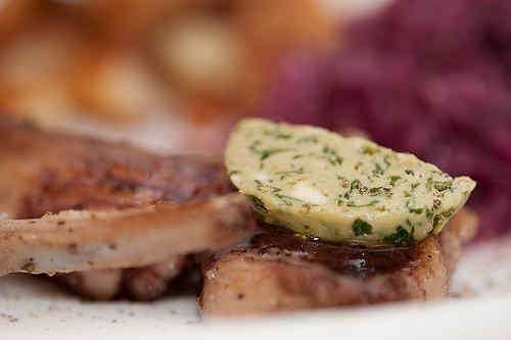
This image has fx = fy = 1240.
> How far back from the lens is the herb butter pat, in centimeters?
Its depth is about 19.4 cm.
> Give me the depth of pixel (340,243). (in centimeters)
Pixel (340,243) sits about 19.0 cm away.
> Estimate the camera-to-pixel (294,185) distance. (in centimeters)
That's 19.3 cm.
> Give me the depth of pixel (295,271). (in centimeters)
I'd estimate 18.4 cm.
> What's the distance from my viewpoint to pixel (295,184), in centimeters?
Depth: 19.3 cm.
